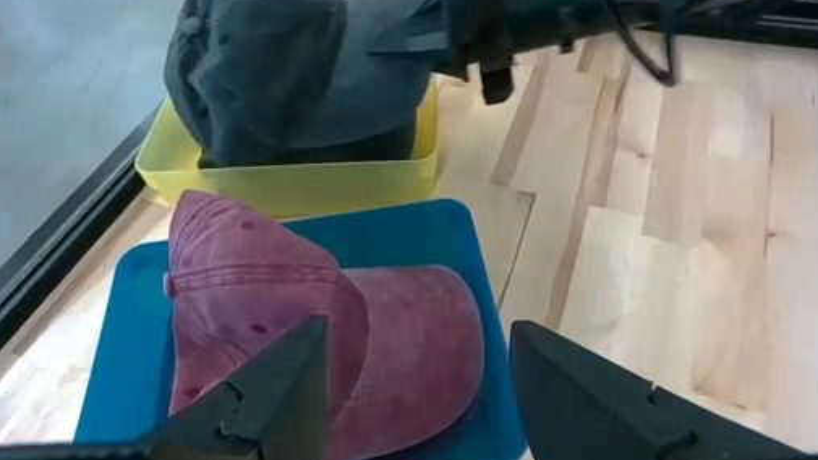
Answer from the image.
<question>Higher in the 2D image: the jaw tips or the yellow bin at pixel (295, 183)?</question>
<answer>In the 2D image, the yellow bin at pixel (295, 183) appears higher than the jaw tips.</answer>
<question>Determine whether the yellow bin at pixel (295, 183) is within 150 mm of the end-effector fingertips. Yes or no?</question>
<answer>No.</answer>
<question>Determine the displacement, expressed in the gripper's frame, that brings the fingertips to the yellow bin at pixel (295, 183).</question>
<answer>In the end effector's own frame, reaching the yellow bin at pixel (295, 183) takes a move of 79 mm left, 40 mm down and 323 mm forward.</answer>
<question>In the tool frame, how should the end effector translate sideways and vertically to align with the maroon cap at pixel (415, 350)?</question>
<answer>In the gripper frame, pointing the fingers straight at the maroon cap at pixel (415, 350) calls for a shift of 11 mm right and 105 mm down.</answer>
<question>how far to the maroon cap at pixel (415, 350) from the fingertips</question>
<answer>Around 201 mm to the maroon cap at pixel (415, 350).</answer>
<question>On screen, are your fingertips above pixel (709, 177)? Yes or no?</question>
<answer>No.</answer>
